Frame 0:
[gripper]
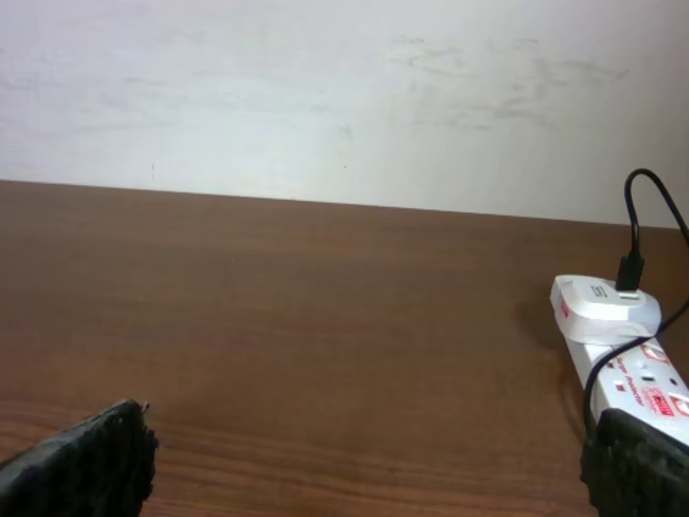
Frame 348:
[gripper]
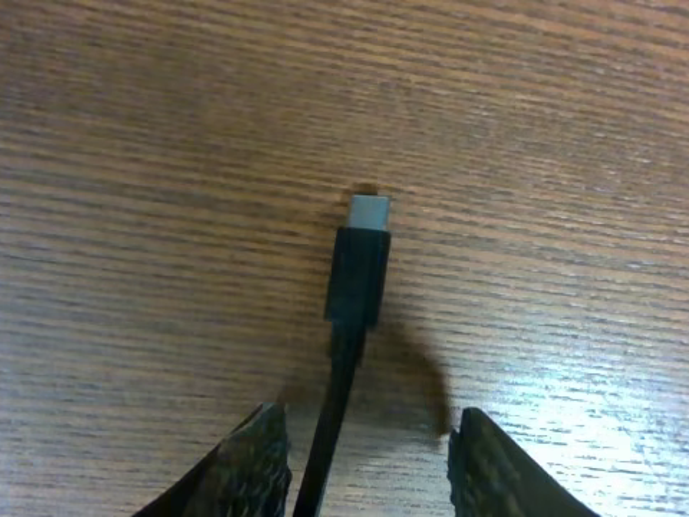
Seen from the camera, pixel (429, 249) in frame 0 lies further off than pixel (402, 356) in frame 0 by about 6 inches.
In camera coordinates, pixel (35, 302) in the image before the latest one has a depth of 17 inches.
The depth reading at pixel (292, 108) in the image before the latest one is 23 inches.
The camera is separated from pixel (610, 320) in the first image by 13 inches.
